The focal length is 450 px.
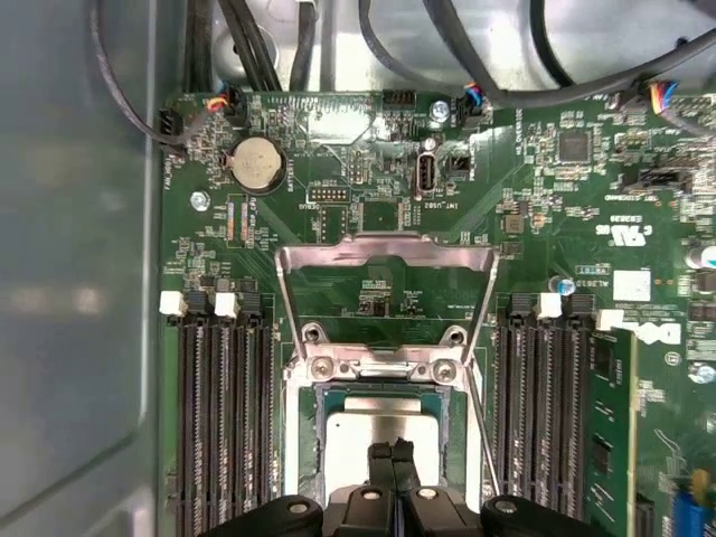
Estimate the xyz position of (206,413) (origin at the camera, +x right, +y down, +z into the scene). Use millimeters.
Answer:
(-59, 55, 175)

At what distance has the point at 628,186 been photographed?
16.6 centimetres

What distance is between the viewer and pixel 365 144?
17.4 centimetres

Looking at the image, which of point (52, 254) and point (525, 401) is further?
point (525, 401)

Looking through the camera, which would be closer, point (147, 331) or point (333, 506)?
point (333, 506)

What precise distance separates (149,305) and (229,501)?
0.276 ft

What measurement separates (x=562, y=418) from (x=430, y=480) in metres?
0.06

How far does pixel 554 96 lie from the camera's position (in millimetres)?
162

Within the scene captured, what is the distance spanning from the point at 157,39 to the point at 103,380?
0.13 meters

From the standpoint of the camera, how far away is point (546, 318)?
15.9cm

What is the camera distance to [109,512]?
0.15 meters

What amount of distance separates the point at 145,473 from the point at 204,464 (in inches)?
0.90

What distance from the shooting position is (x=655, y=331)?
16.7 centimetres

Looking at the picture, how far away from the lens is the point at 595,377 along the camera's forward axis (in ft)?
0.52

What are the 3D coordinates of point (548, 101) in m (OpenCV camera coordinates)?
(0.071, -0.064, 0.162)

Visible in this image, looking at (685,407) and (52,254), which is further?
(685,407)

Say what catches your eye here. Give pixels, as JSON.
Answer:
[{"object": "cpu cover", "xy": [387, 248]}]

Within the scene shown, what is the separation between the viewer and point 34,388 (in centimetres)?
11.8
